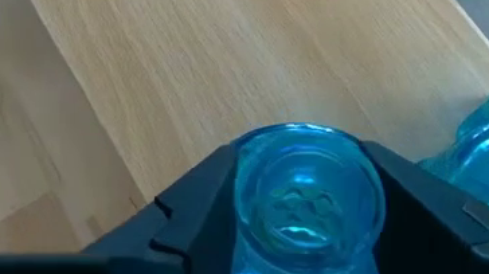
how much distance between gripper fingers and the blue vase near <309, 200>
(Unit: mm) Roughly 15 mm
